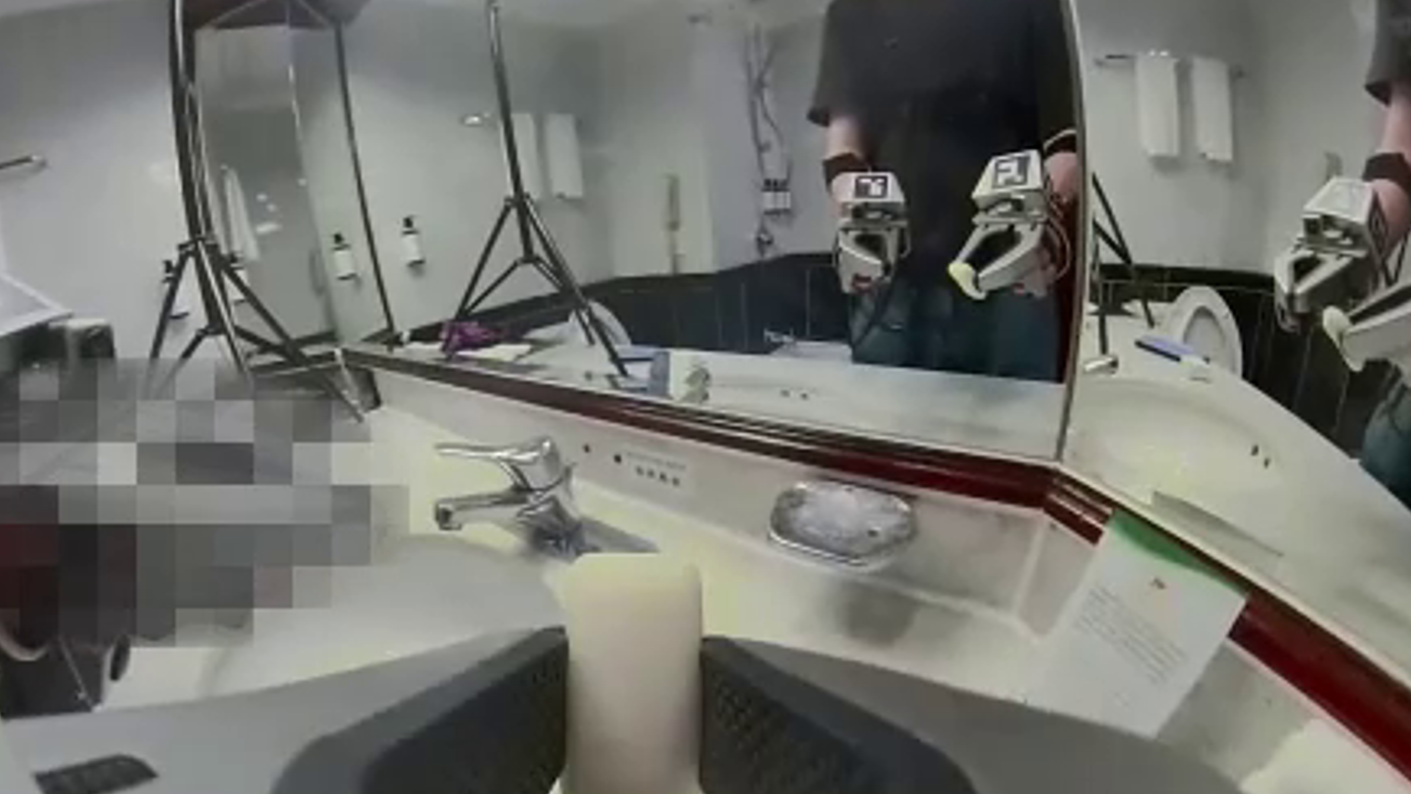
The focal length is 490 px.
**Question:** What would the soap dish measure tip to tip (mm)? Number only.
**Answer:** 107

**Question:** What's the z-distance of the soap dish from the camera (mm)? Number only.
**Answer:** 351

